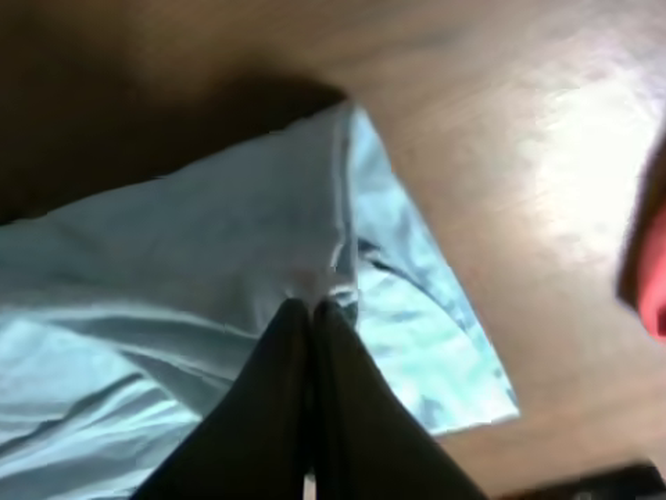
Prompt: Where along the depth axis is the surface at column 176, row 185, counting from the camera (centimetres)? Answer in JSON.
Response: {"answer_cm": 17.5}

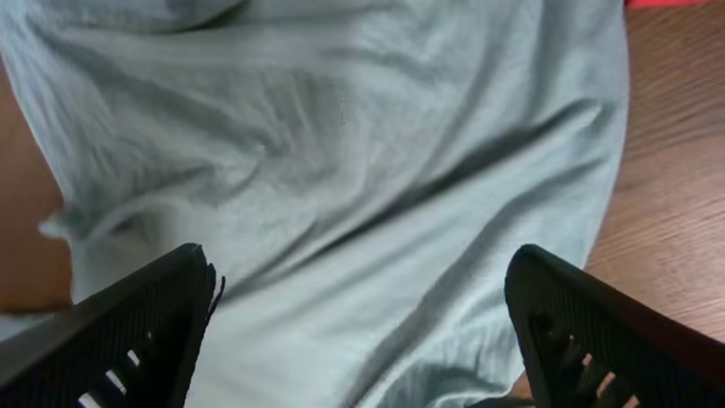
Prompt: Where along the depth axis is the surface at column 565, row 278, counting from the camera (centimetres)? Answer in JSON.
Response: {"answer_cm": 8.0}

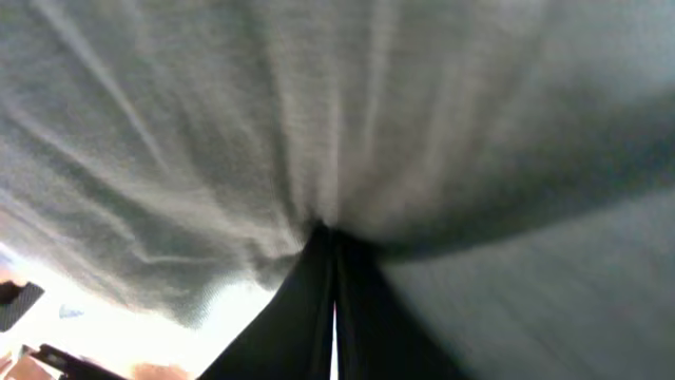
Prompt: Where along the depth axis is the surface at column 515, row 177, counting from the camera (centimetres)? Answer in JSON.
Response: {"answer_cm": 7.8}

